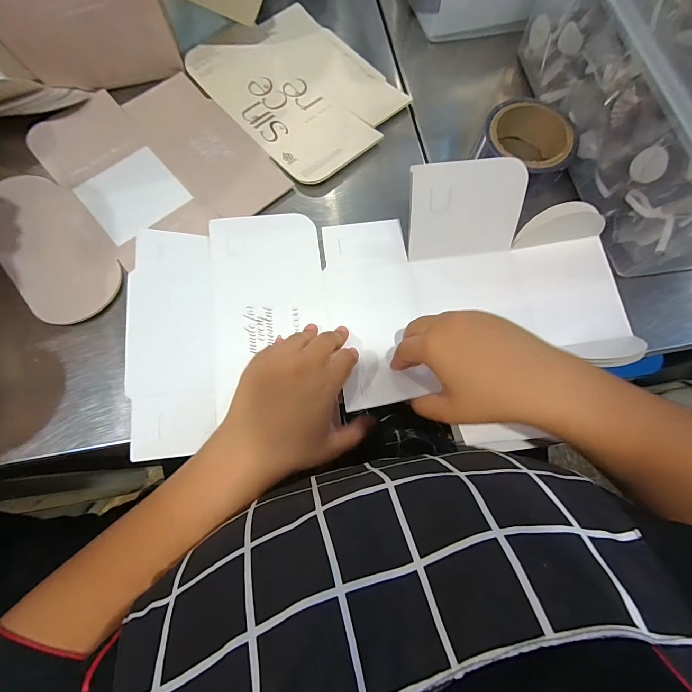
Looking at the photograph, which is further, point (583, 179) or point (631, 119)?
point (583, 179)

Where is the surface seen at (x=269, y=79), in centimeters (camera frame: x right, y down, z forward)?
(-9.3, -32.5, 43.1)

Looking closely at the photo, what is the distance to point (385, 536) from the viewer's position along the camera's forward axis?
0.174 meters

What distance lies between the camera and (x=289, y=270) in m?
0.360

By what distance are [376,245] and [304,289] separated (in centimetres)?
8.8

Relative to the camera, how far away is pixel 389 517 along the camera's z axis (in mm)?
179

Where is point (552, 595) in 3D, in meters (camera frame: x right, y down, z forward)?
(0.081, 0.098, 0.138)

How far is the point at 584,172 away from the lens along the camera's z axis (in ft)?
1.240

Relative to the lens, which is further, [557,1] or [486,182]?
[557,1]

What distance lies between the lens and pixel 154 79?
42.4 centimetres

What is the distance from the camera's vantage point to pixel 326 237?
1.218ft

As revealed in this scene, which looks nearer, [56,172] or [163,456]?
[163,456]

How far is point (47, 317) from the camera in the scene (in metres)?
0.337

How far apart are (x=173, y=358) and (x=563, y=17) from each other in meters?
0.530

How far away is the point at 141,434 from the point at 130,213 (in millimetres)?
237

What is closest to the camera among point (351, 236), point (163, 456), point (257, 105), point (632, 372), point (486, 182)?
point (163, 456)

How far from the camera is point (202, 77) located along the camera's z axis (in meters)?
0.429

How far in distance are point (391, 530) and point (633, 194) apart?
37.7 centimetres

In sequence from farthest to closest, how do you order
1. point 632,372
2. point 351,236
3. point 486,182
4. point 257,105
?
point 632,372
point 257,105
point 351,236
point 486,182

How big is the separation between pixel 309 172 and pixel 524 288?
0.851ft

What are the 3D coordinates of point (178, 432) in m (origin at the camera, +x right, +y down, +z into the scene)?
(-0.142, 0.073, 0.300)

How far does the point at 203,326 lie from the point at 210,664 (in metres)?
0.257

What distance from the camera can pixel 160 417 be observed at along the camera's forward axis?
0.297 meters
